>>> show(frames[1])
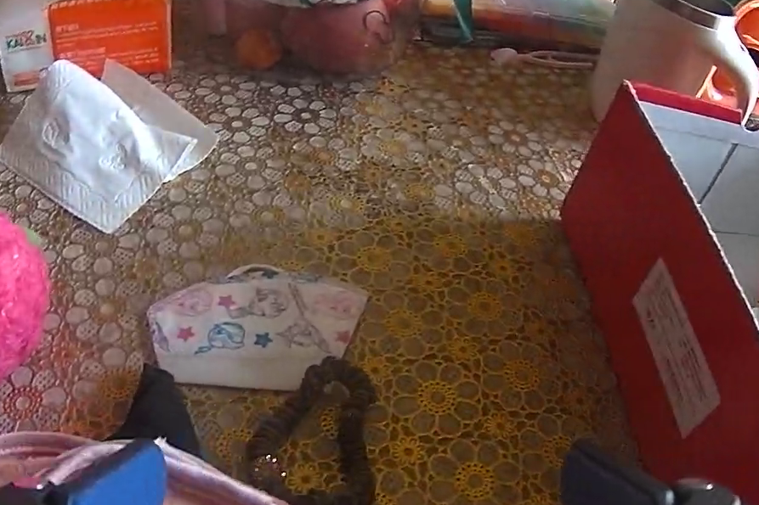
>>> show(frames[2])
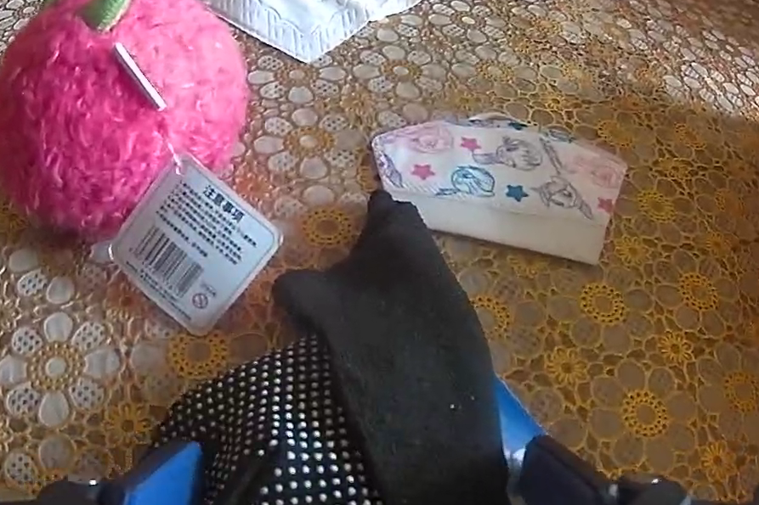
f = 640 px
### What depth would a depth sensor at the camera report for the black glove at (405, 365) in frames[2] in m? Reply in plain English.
Roughly 0.164 m.

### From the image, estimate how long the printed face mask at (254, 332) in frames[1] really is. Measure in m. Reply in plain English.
It's about 0.103 m long.

